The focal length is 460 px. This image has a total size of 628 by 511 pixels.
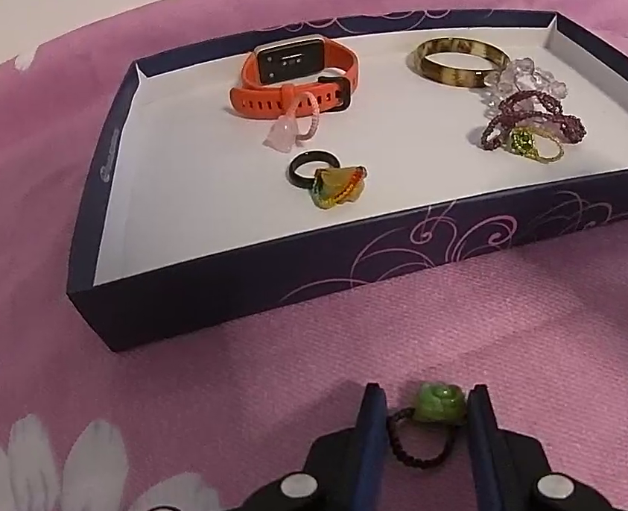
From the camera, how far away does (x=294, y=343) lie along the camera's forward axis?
0.144 metres

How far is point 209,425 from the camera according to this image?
12.8 centimetres

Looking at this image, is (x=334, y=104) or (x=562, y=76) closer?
(x=334, y=104)

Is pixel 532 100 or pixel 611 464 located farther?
pixel 532 100

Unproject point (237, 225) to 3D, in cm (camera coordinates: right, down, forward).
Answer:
(-3.1, -1.2, 18.2)

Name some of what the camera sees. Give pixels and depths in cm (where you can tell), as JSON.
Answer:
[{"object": "tray", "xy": [301, 273], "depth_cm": 14.4}, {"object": "green bead ring", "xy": [435, 406]}, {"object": "orange watch", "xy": [293, 83]}, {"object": "pink cloth", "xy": [271, 385], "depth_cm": 13.5}, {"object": "bangle", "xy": [457, 60]}]

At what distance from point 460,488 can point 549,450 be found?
2.9cm

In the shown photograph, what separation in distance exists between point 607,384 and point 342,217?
11.5 cm

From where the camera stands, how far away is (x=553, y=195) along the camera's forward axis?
142 millimetres

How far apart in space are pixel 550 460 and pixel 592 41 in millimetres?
279

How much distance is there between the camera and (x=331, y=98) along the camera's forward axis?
22.7cm

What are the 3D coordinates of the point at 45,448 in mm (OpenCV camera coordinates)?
(-96, 61, 126)

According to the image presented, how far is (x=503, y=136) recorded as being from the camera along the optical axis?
8.01 inches

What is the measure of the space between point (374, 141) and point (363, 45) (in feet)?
0.329

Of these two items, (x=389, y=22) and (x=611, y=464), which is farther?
(x=389, y=22)

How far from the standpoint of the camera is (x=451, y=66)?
26.8 cm

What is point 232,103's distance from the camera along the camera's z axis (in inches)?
9.21

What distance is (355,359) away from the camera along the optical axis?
5.43 inches
